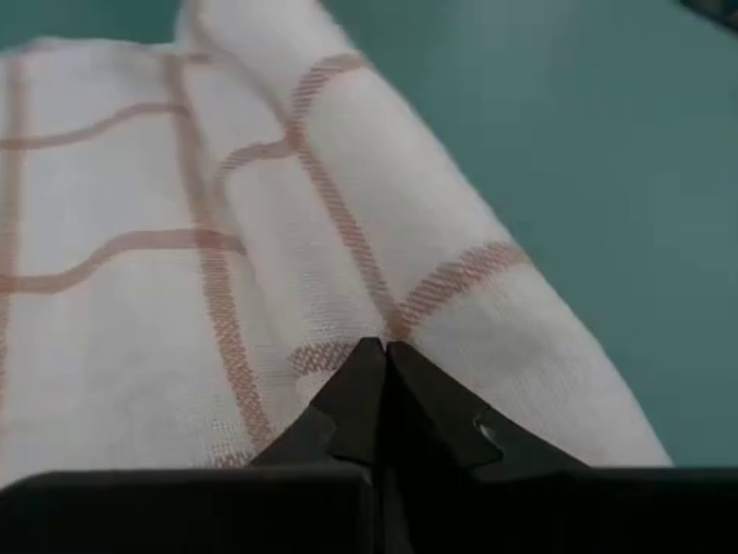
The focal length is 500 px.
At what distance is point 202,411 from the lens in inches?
4.74

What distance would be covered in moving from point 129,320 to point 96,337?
1.0cm

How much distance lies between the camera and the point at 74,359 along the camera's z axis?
12.8 centimetres

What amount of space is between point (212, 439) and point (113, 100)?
0.438 feet

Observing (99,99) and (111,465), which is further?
(99,99)

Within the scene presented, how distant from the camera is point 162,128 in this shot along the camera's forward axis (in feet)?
0.552

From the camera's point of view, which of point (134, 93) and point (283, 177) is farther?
point (134, 93)

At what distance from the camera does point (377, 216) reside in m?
0.115

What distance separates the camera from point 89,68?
0.188m

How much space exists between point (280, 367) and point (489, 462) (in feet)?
0.230

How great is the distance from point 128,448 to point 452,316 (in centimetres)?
8.4

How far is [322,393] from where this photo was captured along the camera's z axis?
8.0 centimetres

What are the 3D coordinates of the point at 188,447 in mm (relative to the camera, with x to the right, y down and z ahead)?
(-44, 41, 117)

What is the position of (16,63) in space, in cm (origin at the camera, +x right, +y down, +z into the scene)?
(-13.8, -8.3, 18.5)

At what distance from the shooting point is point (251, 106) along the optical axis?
144mm

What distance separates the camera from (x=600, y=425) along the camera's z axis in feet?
0.318
